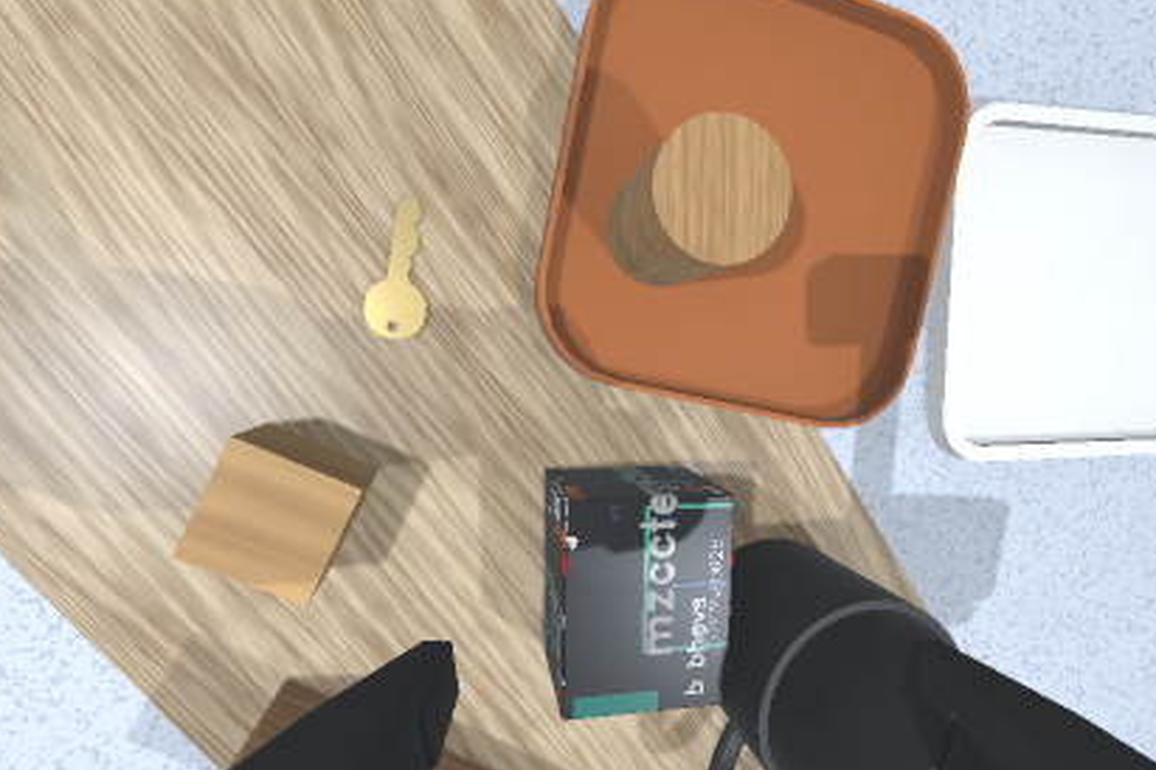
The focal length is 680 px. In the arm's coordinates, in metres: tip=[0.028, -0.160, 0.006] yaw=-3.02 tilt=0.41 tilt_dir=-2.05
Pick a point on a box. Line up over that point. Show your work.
Box: pixel (637, 588)
Where the gripper would land: (622, 578)
Offset right in the picture ≈ 0.006 m
Offset up in the picture ≈ -0.004 m
Picture right, in the arm's axes = (cos(yaw), sin(yaw)) = (cos(-3.02), sin(-3.02)) = (-0.993, -0.121)
Picture up, in the arm's axes = (-sin(yaw), cos(yaw)) = (0.121, -0.993)
Move = offset right * picture right + offset up * picture up = 0.006 * (-0.993, -0.121) + (-0.004) * (0.121, -0.993) = (-0.006, 0.003) m
New position = tip + move = (0.028, -0.160) + (-0.006, 0.003) = (0.022, -0.157) m
Length of the move = sqrt((-0.006)^2 + 0.003^2) = 0.007 m
Lined up before the move (within 0.02 m)? 0.007 < 0.02, so yes
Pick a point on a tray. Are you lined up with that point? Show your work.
Tray: pixel (842, 141)
Where the gripper would land: (622, 578)
Offset right in the picture ≈ 0.104 m
Offset up in the picture ≈ 0.157 m
Picture right, in the arm's axes = (cos(yaw), sin(yaw)) = (cos(-3.02), sin(-3.02)) = (-0.993, -0.121)
Picture up, in the arm's axes = (-sin(yaw), cos(yaw)) = (0.121, -0.993)
Move = offset right * picture right + offset up * picture up = 0.104 * (-0.993, -0.121) + 0.157 * (0.121, -0.993) = (-0.084, -0.168) m
New position = tip + move = (0.028, -0.160) + (-0.084, -0.168) = (-0.056, -0.328) m
Length of the move = sqrt((-0.084)^2 + (-0.168)^2) = 0.188 m
Lined up (within 0.02 m)? 0.188 >= 0.02, so no
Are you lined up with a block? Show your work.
Block: pixel (277, 512)
Where the gripper would land: (622, 578)
Offset right in the picture ≈ -0.104 m
Offset up in the picture ≈ 0.024 m
Picture right, in the arm's axes = (cos(yaw), sin(yaw)) = (cos(-3.02), sin(-3.02)) = (-0.993, -0.121)
Picture up, in the arm's axes = (-sin(yaw), cos(yaw)) = (0.121, -0.993)
Move = offset right * picture right + offset up * picture up = -0.104 * (-0.993, -0.121) + 0.024 * (0.121, -0.993) = (0.106, -0.011) m
New position = tip + move = (0.028, -0.160) + (0.106, -0.011) = (0.134, -0.171) m
Length of the move = sqrt(0.106^2 + (-0.011)^2) = 0.107 m
Lined up (within 0.02 m)? 0.107 >= 0.02, so no
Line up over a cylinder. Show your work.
Cylinder: pixel (701, 200)
Where the gripper would land: (622, 578)
Offset right in the picture ≈ 0.021 m
Offset up in the picture ≈ 0.115 m
Picture right, in the arm's axes = (cos(yaw), sin(yaw)) = (cos(-3.02), sin(-3.02)) = (-0.993, -0.121)
Picture up, in the arm's axes = (-sin(yaw), cos(yaw)) = (0.121, -0.993)
Move = offset right * picture right + offset up * picture up = 0.021 * (-0.993, -0.121) + 0.115 * (0.121, -0.993) = (-0.007, -0.117) m
New position = tip + move = (0.028, -0.160) + (-0.007, -0.117) = (0.021, -0.277) m
Length of the move = sqrt((-0.007)^2 + (-0.117)^2) = 0.117 m
Lined up before the move (within 0.02 m)? 0.117 >= 0.02, so no
